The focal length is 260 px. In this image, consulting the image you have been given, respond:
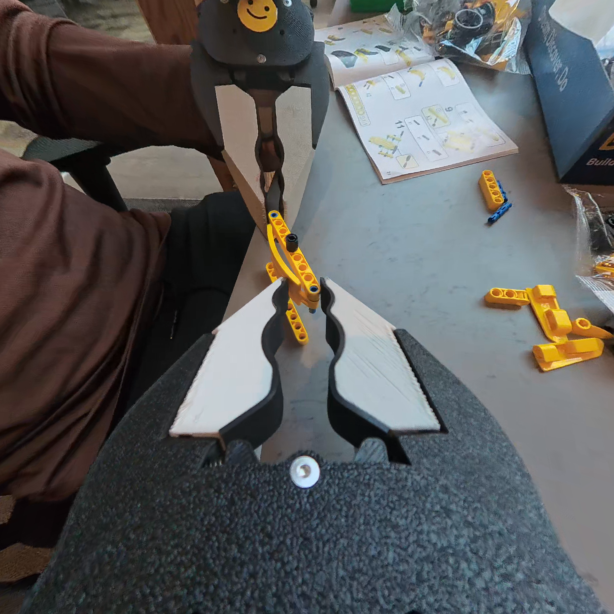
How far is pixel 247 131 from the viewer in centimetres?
17.2

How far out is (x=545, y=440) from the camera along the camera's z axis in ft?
0.445

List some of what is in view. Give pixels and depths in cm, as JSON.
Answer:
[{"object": "dark blue box", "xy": [571, 99], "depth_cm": 21.0}, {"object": "blue pin", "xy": [499, 214], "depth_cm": 20.0}, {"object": "open instruction booklet", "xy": [418, 116], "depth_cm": 27.0}]

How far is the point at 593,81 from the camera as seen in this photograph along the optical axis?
0.189m

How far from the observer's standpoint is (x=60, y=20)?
0.818ft

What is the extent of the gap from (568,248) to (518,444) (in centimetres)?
14.6

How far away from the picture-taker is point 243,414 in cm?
6.7

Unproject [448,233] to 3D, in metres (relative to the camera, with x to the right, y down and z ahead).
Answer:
(0.112, -0.058, 0.204)

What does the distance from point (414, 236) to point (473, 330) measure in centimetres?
8.5

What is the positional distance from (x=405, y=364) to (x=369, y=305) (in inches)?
4.12

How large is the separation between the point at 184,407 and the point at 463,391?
77mm

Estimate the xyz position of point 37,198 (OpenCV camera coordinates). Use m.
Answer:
(-0.243, -0.098, 0.232)

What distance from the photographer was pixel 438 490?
0.049 m

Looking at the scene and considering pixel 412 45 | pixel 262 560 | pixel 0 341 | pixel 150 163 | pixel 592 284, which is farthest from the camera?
pixel 150 163

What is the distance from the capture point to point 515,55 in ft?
0.937

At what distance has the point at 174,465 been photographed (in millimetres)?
56

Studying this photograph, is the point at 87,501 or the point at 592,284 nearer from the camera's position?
the point at 87,501

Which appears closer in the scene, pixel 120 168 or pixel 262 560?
pixel 262 560
